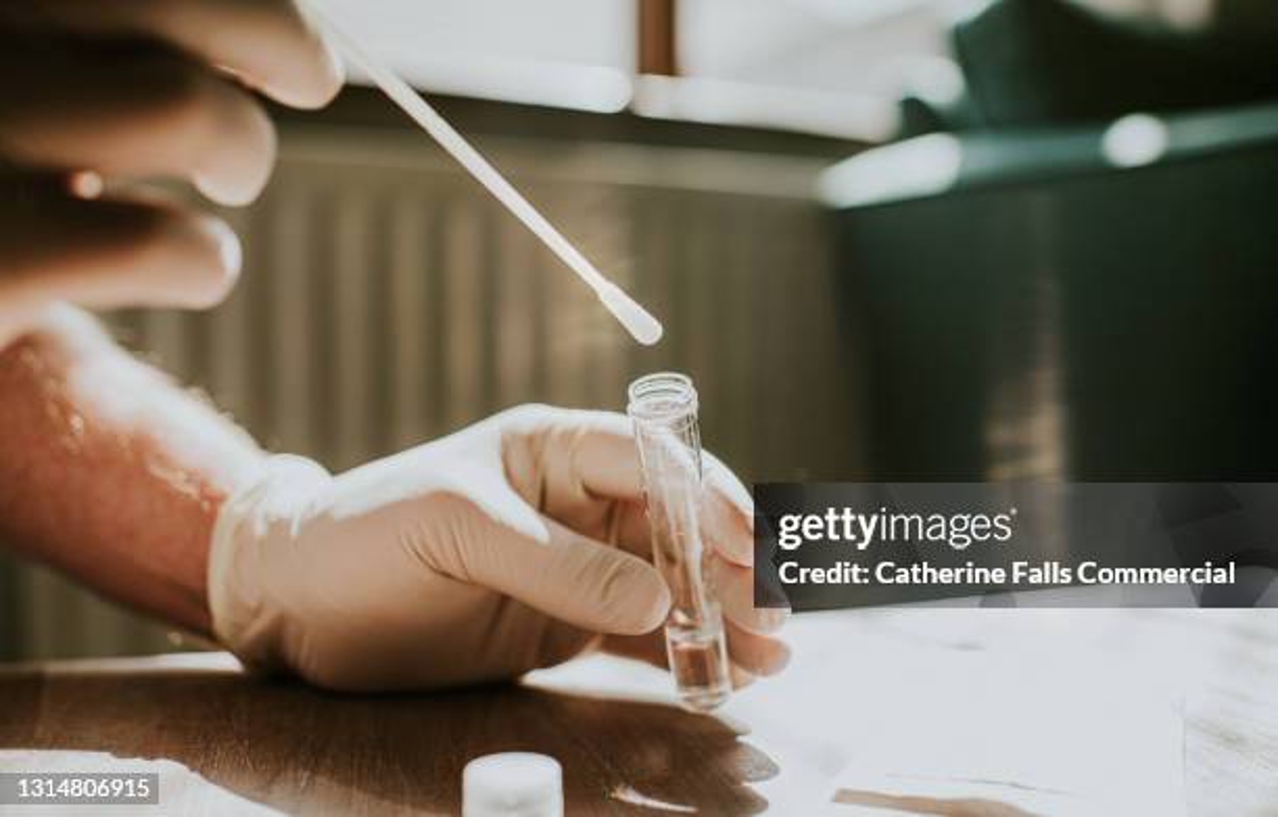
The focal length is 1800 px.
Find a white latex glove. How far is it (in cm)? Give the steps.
Position in the image: (468, 561)
Endpoints: (209, 577), (748, 544)
Size in the image = √((748 - 209)² + (577 - 544)²) = 540 px
Real size ≈ 16.7 cm
Distance from the camera = focal length × real size / size in the image = 1800 × 16.7 / 540 = 55.7 cm
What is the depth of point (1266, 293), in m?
0.769
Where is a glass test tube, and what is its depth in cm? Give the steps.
Position in the image: (681, 533)
Endpoints: (656, 375), (706, 709)
Size in the image = √((706 - 656)² + (709 - 375)²) = 338 px
Real size ≈ 10.0 cm
Distance from the camera = focal length × real size / size in the image = 1800 × 10.0 / 338 = 53.3 cm
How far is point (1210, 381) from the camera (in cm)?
79.6
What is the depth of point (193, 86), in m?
0.416
